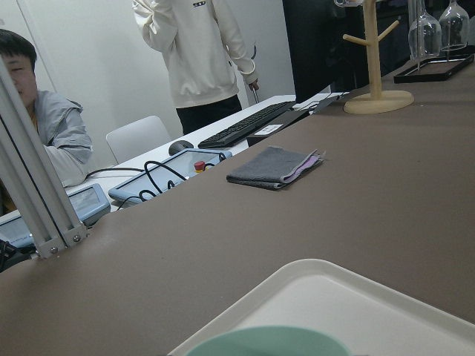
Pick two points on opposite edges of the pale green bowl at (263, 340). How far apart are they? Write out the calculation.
Real size: about 9.0 cm
Edges: (206, 340), (338, 340)
Size in pixels = 338 - 206 = 132 px
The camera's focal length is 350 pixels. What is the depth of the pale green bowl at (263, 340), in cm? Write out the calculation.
Depth = focal length * real size / size in pixels = 350 * 9.0 / 132 = 23.9 cm
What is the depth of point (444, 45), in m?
1.000
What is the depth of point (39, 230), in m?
0.477
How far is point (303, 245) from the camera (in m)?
0.377
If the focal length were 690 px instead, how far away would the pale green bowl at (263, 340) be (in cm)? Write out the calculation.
Depth = focal length * real size / size in pixels = 690 * 9.0 / 132 = 47.0 cm
